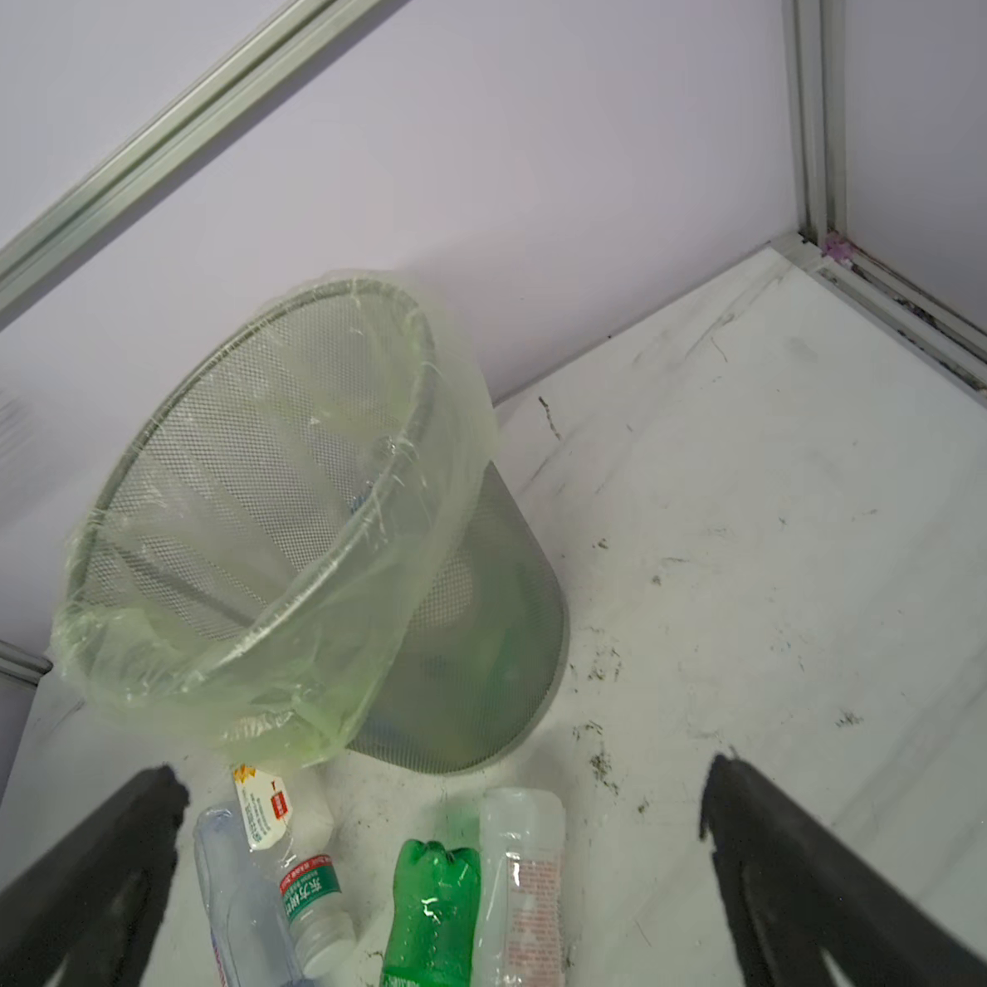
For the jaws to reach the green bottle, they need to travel 2 mm to the left, 298 mm down and 157 mm forward.
